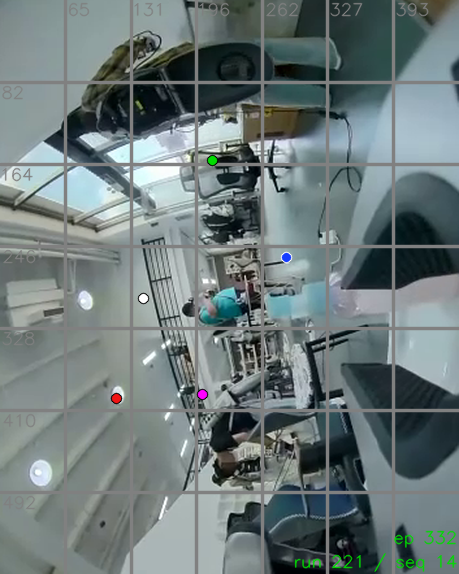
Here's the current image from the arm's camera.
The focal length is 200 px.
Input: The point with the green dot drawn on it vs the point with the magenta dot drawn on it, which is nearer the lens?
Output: the point with the green dot drawn on it
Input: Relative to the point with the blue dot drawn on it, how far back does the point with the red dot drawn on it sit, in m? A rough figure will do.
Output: 1.7 m
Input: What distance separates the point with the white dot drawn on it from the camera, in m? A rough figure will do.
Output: 6.0 m
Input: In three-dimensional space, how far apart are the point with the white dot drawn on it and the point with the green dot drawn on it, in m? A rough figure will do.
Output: 5.0 m
